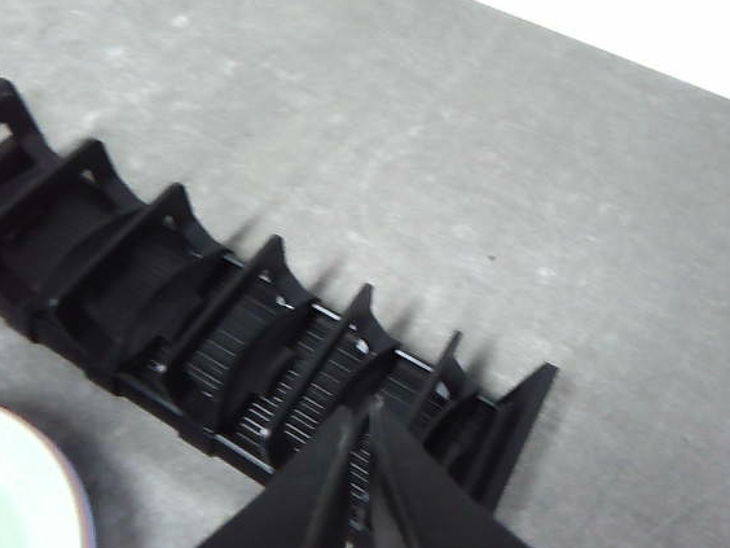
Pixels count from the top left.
The z-distance from the camera to the surface at (445, 504) is 0.08 m.
In the depth comparison of the rack seen at (193, 328) and the surface at (589, 55), the closer one is the rack seen at (193, 328).
Behind the surface at (554, 452), at a greater camera distance, sits the surface at (684, 185), by 0.13 m.
The 3D distance between the surface at (684, 185) and the rack seen at (193, 328) comes to 0.41 m.
As far as I can tell, the surface at (383, 533) is 0.10 m from the camera.
Measured point to point, the surface at (383, 533) and the surface at (589, 55) are 0.58 m apart.
The camera sees the surface at (101, 118) at a depth of 0.48 m.
The camera sees the surface at (118, 38) at a depth of 0.54 m.
